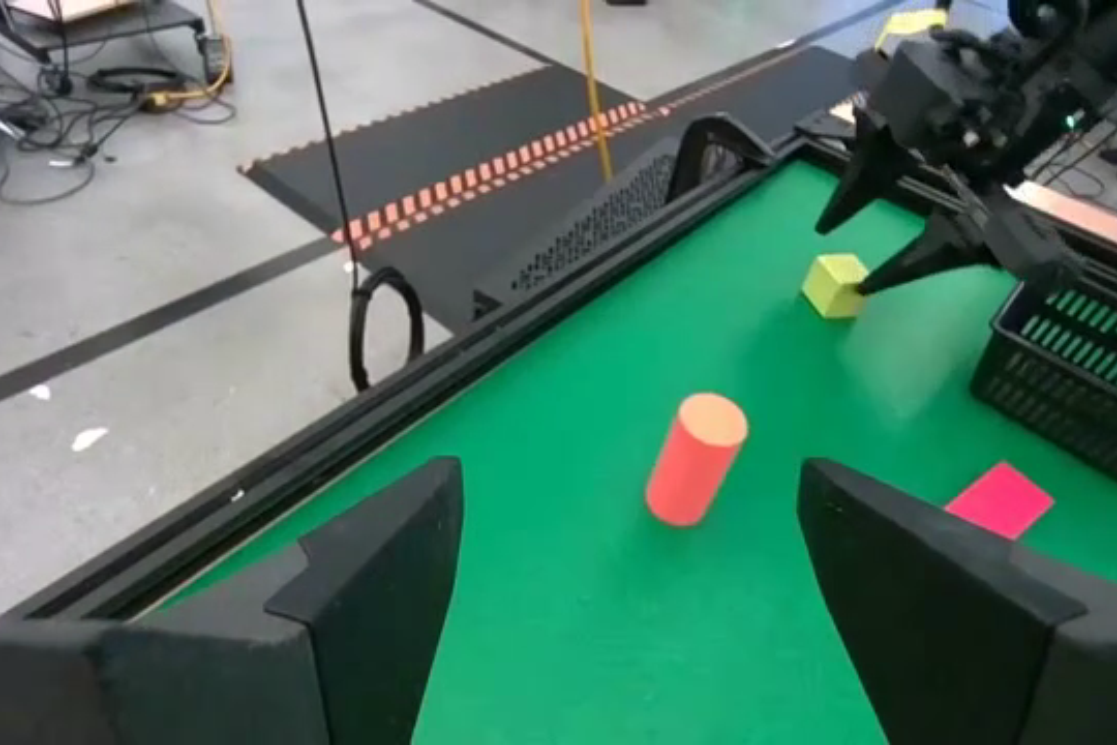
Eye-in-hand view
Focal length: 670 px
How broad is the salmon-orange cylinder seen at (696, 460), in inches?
About 1.1 in across.
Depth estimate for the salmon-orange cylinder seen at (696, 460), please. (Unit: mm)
283 mm, roughly.
